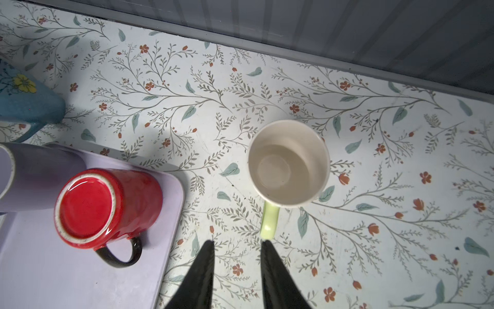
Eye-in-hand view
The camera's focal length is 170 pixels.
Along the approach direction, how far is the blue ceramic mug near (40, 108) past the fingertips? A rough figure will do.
around 21 cm
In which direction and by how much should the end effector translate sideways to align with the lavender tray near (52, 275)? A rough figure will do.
left by 28 cm
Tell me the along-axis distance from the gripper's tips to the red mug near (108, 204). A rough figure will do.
around 8 cm
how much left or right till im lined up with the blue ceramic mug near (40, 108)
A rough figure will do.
left by 31 cm
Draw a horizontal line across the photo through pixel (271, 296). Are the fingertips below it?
nope
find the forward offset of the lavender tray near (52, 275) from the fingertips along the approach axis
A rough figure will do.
around 9 cm
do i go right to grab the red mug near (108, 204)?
nope
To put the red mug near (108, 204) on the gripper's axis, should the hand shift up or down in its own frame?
down
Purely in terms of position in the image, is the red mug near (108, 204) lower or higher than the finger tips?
higher
